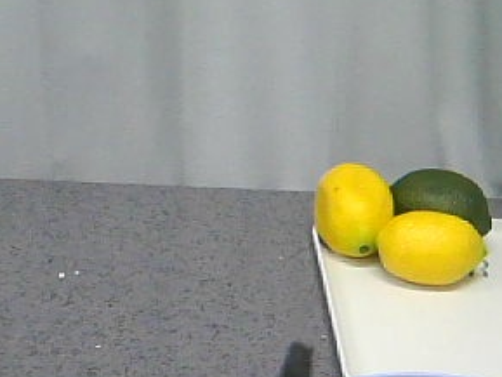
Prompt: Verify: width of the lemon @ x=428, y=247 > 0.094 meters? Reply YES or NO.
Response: NO

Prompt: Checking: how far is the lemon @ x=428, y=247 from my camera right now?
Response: Around 64.1 centimeters

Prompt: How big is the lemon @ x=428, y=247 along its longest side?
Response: Around 8.1 centimeters

